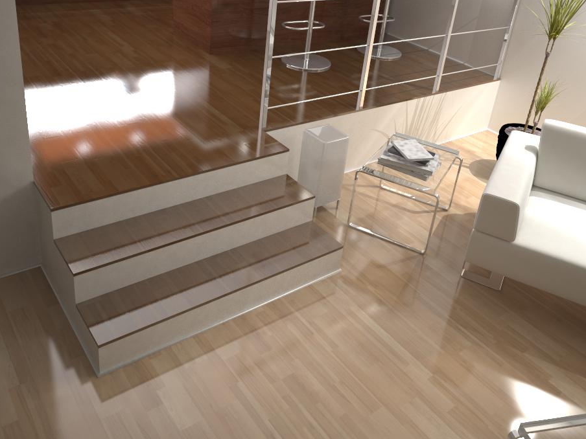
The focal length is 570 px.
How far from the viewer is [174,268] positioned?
258 centimetres

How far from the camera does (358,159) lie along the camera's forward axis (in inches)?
150

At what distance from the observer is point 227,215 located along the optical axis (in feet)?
8.84

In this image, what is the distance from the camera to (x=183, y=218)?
2.64m

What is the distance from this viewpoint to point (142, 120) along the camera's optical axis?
3.10 metres

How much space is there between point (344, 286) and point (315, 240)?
260 mm

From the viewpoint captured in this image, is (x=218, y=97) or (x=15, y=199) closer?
(x=15, y=199)

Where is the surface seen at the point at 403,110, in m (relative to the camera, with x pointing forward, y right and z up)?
(3.83, 0.76, 0.75)

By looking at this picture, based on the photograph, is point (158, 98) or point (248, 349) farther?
point (158, 98)

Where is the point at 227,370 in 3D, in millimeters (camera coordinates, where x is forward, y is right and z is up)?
(2358, -254, -579)

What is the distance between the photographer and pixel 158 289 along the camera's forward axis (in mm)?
2466

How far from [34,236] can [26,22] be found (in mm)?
2525

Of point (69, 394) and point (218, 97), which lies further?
point (218, 97)

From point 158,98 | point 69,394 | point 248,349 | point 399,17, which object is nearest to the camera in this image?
point 69,394

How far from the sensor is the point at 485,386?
2414 millimetres

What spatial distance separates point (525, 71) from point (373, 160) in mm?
1916

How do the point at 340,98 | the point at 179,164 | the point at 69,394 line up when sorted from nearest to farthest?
the point at 69,394 < the point at 179,164 < the point at 340,98

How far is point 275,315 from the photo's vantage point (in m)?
2.63

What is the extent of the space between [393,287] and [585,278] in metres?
0.86

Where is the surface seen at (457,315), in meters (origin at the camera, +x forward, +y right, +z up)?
(2.75, 0.77, -0.44)

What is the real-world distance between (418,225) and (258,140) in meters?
1.07

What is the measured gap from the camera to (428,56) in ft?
15.4

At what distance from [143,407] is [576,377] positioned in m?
1.76
